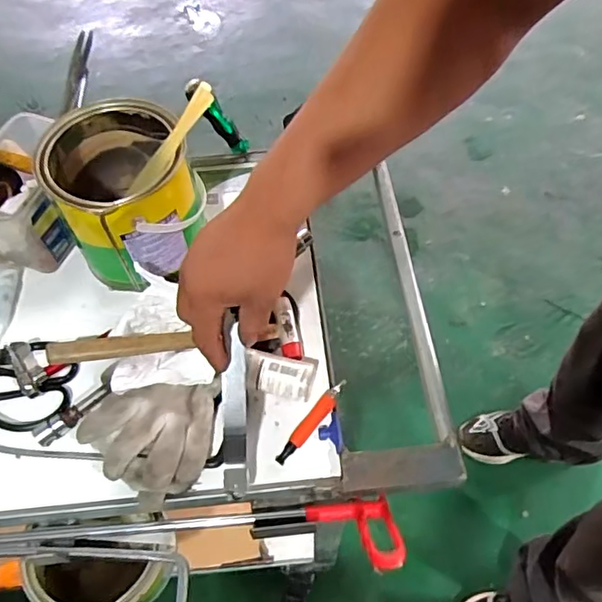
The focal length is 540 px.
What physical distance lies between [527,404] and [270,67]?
4.777 feet

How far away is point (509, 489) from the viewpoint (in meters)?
1.157

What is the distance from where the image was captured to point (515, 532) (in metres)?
1.124

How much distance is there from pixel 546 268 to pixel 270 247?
1.254 meters

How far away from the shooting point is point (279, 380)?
558 millimetres

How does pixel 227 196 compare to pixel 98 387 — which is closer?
pixel 98 387

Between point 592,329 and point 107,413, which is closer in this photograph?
point 107,413

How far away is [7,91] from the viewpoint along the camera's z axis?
5.641 feet

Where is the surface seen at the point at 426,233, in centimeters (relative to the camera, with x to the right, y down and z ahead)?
(35.0, -18.8, 153.1)

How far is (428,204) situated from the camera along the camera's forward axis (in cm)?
156.2

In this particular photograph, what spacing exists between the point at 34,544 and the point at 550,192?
5.150 ft

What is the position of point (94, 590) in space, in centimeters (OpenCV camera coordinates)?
(-28.7, 40.2, 73.2)

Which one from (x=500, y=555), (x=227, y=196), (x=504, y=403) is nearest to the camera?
(x=227, y=196)

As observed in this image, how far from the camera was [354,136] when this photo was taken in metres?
0.387

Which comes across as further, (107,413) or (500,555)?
(500,555)

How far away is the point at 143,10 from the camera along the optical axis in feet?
6.915

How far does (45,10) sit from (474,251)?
1.862 metres

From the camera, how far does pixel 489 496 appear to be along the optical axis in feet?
3.785

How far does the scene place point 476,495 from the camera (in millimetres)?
1157

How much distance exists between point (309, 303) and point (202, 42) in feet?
5.557

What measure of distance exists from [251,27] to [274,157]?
1.861 m

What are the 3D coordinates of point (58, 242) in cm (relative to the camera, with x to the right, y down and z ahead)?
(-30.4, -7.3, 68.0)

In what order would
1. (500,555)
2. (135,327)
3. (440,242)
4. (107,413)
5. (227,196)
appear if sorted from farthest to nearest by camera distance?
1. (440,242)
2. (500,555)
3. (227,196)
4. (135,327)
5. (107,413)
